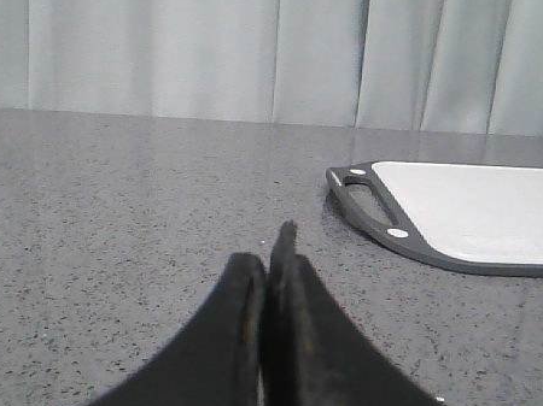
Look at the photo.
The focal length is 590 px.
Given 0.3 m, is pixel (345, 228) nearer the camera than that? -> No
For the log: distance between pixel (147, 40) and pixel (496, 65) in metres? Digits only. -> 0.474
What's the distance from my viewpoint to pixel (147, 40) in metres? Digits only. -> 0.751
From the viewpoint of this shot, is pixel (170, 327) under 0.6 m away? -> Yes
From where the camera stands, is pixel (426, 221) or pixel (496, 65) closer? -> pixel (426, 221)
